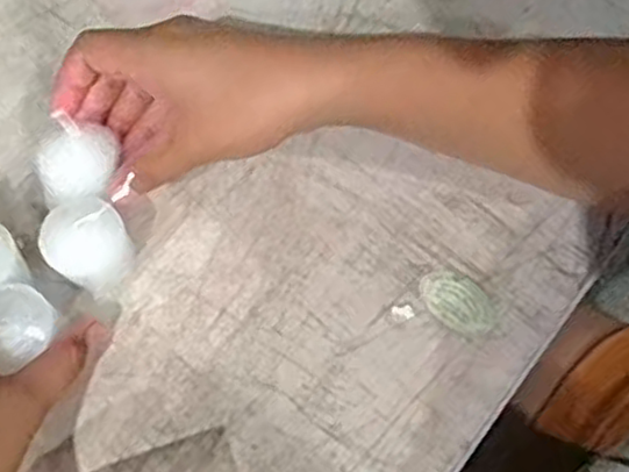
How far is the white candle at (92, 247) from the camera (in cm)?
37.9
